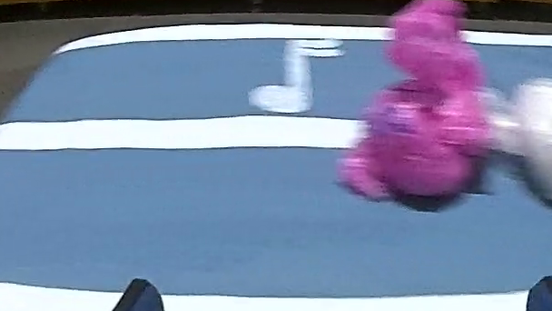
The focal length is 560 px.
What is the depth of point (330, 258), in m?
0.24
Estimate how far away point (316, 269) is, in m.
0.23
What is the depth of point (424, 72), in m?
0.27
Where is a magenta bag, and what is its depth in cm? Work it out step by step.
Position in the image: (428, 132)
Edges: (385, 90), (490, 127)
Apparent size = √((490 - 385)² + (127 - 90)²) = 111 px
True size ≈ 5.4 cm
Depth = focal length · true size / apparent size = 560 · 5.4 / 111 = 27.2 cm
